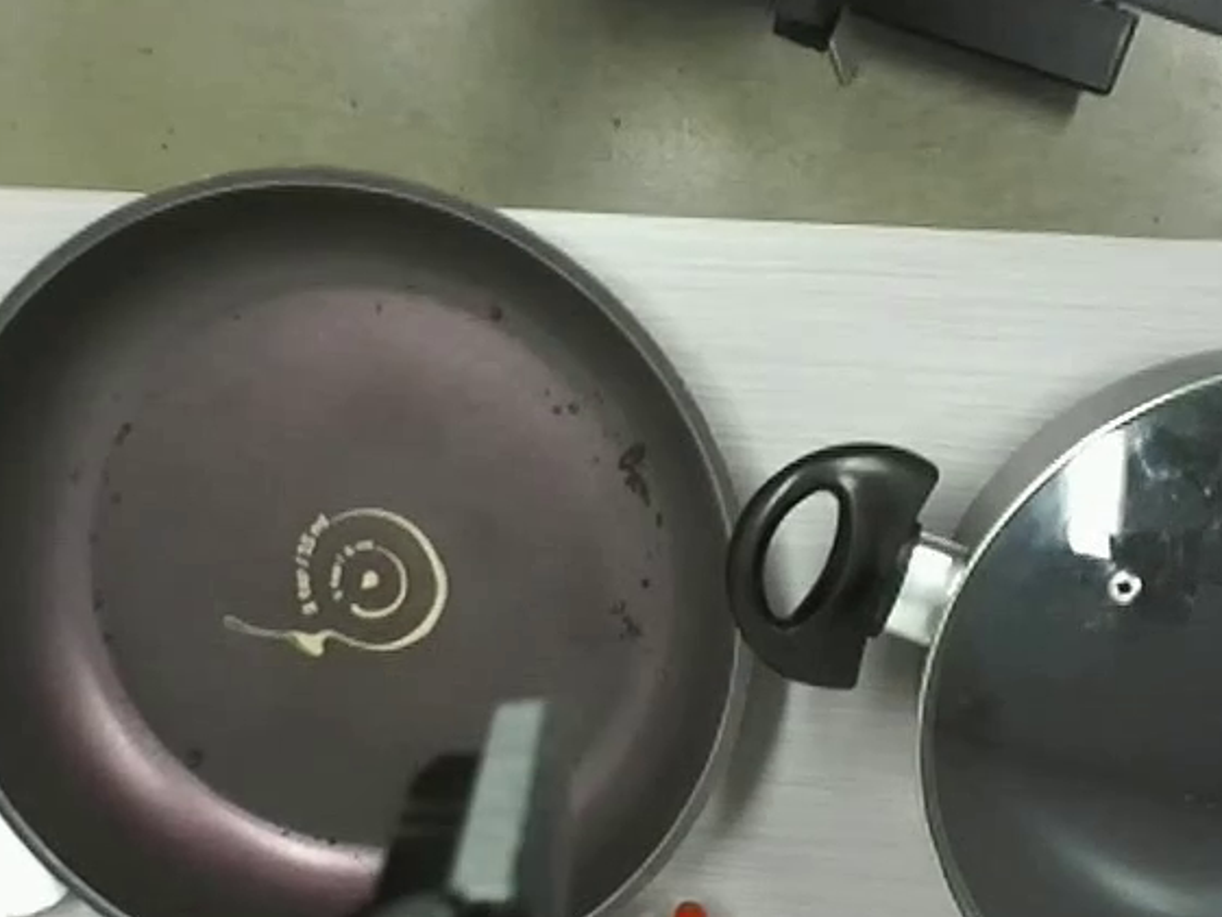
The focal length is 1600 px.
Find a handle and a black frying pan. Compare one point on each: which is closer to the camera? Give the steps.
Handle: at (809, 643), depth ~ 53.7 cm
Black frying pan: at (323, 502), depth ~ 62.5 cm
Comparison: 53.7 < 62.5
Closer to the camera: handle
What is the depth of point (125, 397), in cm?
61.1
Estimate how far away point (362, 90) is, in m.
1.46
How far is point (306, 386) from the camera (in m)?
0.61
